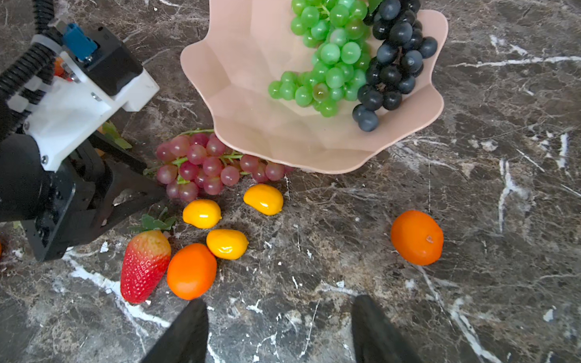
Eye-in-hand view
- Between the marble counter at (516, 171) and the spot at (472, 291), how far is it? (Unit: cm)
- As the crow flies, the spot at (472, 291) to the marble counter at (516, 171) is 12.4 cm.
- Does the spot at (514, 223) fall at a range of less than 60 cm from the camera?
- Yes.
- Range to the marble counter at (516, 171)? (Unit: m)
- Seen from the camera, the marble counter at (516, 171) lies at a depth of 0.276 m.
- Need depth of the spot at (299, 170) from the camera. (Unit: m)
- The depth of the spot at (299, 170) is 0.284 m.
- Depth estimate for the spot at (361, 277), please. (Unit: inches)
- From where the picture was taken, the spot at (361, 277) is about 10.0 in away.
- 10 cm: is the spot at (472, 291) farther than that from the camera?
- Yes.
